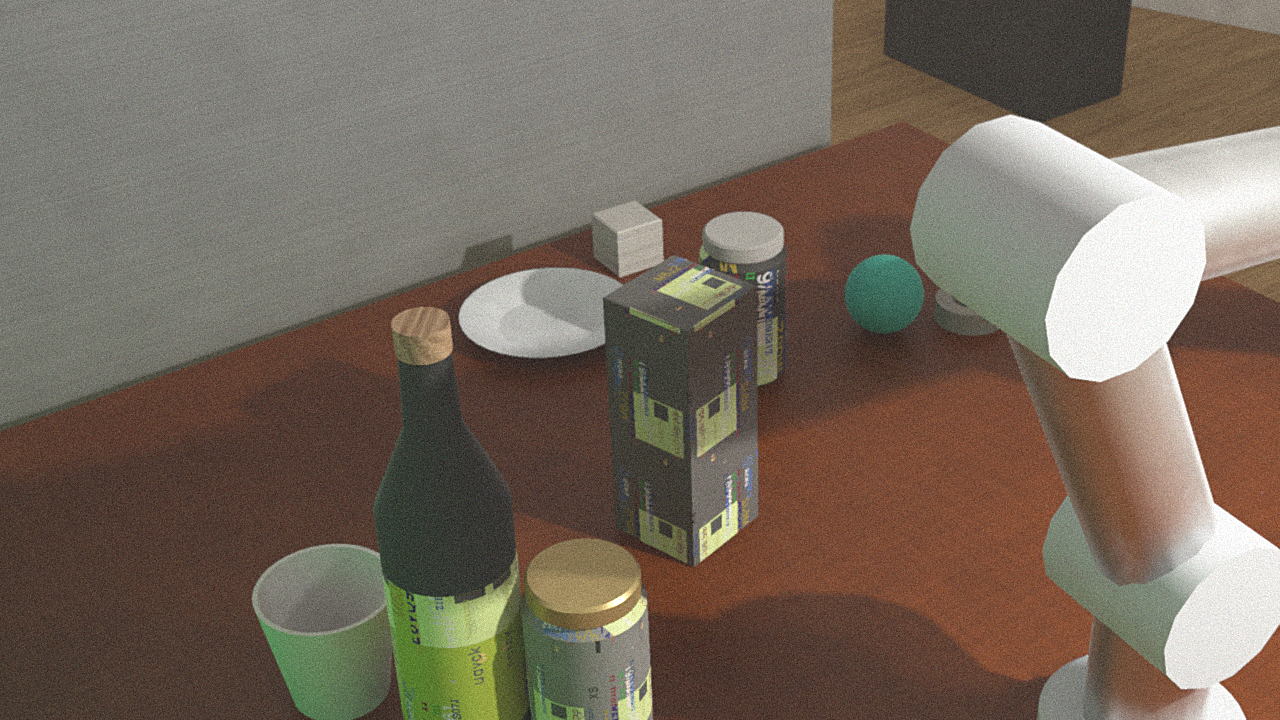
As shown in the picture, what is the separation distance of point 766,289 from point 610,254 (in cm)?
24.8

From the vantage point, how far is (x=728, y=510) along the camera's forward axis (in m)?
1.207

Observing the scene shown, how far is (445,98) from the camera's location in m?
1.632

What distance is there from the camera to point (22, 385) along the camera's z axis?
151.2 centimetres

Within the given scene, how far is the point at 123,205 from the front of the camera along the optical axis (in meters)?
1.494

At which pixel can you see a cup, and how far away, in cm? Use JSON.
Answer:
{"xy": [324, 603], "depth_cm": 111.3}

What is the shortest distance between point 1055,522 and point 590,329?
0.580 m

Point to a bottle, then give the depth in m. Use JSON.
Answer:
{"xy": [447, 546], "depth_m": 0.928}

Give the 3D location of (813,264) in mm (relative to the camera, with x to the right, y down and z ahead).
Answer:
(154, -85, 1553)

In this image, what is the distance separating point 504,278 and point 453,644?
0.601 metres

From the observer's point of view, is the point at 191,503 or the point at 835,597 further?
the point at 191,503

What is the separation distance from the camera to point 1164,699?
3.152 ft

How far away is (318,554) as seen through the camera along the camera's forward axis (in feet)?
3.608

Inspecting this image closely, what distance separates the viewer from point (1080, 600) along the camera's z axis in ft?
3.162

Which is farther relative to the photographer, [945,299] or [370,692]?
[945,299]

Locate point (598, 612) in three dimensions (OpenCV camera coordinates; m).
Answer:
(-0.023, 0.137, 0.948)

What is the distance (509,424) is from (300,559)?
0.292 meters

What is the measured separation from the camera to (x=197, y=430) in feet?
4.476

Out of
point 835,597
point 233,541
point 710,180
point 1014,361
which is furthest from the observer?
point 710,180
